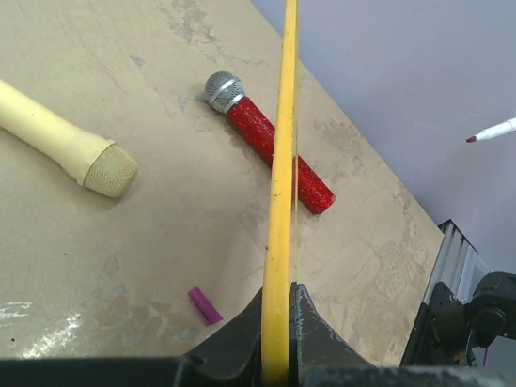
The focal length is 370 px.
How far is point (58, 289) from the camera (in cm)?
29.1
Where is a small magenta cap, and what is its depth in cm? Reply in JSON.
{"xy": [203, 304], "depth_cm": 35.2}
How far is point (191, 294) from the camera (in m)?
0.35
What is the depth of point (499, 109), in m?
0.63
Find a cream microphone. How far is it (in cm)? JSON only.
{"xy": [65, 141], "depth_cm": 30.9}
